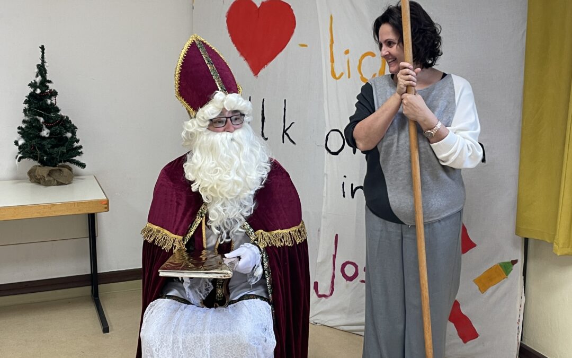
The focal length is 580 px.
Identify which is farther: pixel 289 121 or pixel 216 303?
pixel 289 121

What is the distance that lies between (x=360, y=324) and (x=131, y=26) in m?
2.25

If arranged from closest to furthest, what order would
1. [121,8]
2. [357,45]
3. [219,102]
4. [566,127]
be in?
[219,102] < [566,127] < [357,45] < [121,8]

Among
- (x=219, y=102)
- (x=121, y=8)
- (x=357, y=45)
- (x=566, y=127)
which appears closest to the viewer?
(x=219, y=102)

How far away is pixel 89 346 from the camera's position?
3.04m

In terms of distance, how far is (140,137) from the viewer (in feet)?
12.1

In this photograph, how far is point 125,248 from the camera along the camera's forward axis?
3.79 m

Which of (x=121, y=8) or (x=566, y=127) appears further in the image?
(x=121, y=8)

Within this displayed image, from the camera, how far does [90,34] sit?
3.49 meters

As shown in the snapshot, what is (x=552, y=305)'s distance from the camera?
8.88 feet

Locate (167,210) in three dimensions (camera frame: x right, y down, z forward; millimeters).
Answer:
(-440, 116, 2145)

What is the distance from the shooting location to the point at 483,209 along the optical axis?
279 cm

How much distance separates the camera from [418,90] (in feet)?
6.92

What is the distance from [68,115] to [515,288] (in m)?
2.69

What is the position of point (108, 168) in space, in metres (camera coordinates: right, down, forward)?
(-1.12, -0.06, 3.65)

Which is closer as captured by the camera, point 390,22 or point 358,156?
point 390,22

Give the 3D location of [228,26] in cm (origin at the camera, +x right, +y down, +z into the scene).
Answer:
(-34, -88, 336)

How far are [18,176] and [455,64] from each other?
2.56 m

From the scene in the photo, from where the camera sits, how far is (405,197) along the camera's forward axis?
2072mm

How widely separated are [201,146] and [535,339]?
191 centimetres

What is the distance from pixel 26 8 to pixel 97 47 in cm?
43

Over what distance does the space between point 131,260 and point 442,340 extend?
2.27 m

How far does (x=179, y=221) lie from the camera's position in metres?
2.12
